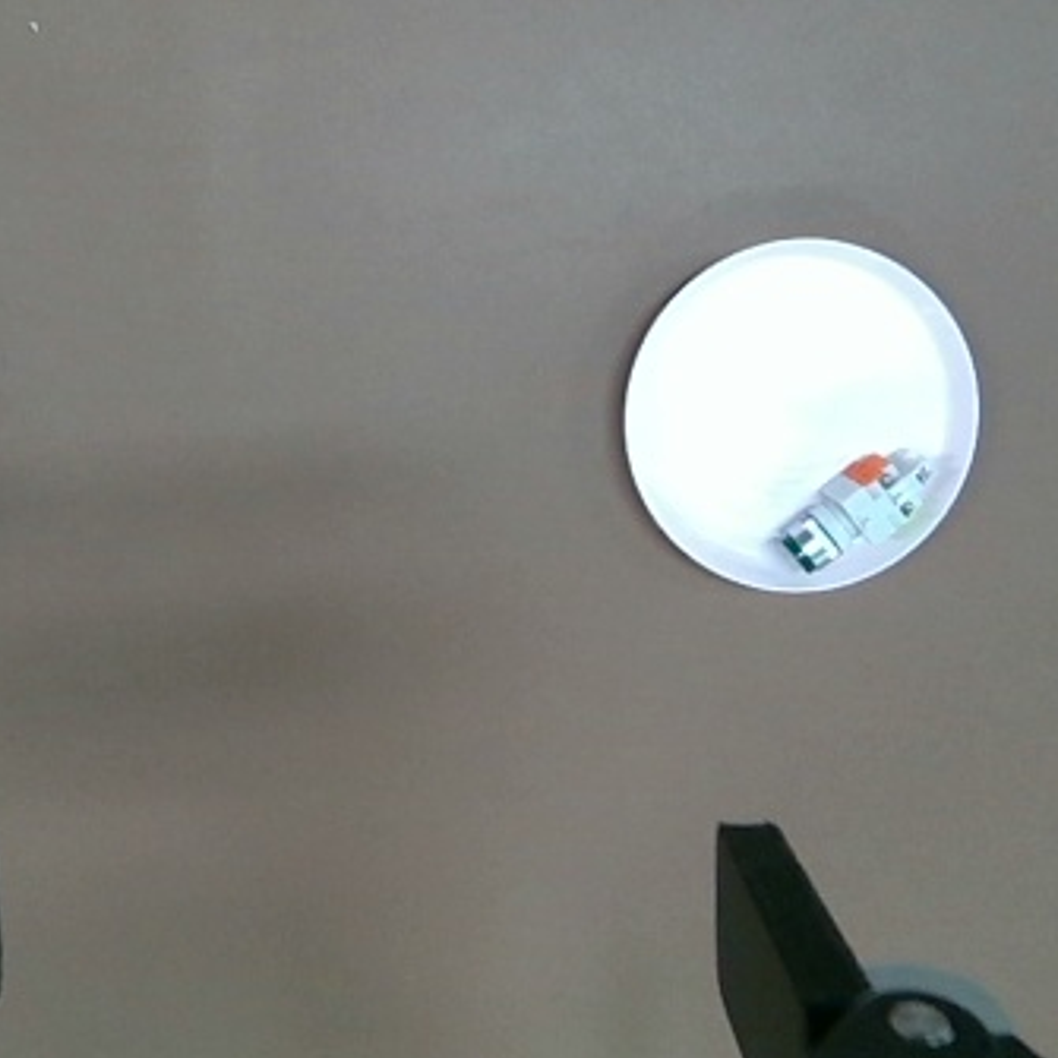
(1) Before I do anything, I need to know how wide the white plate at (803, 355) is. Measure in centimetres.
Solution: It measures about 18.3 centimetres.
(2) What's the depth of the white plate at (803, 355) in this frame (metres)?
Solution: The camera is 0.641 metres from the white plate at (803, 355).
